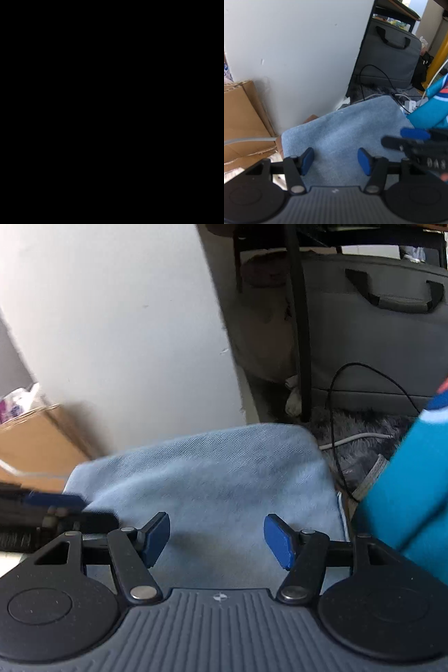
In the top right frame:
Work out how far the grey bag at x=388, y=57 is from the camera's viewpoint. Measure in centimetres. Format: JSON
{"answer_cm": 46.6}
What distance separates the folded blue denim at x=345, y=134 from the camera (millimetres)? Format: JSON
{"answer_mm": 167}
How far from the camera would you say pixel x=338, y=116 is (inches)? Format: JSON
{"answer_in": 7.0}
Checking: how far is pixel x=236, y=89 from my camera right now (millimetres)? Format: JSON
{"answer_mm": 139}
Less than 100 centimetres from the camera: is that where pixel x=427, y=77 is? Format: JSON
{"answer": true}
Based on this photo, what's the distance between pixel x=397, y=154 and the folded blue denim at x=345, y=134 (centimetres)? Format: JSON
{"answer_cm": 8.2}
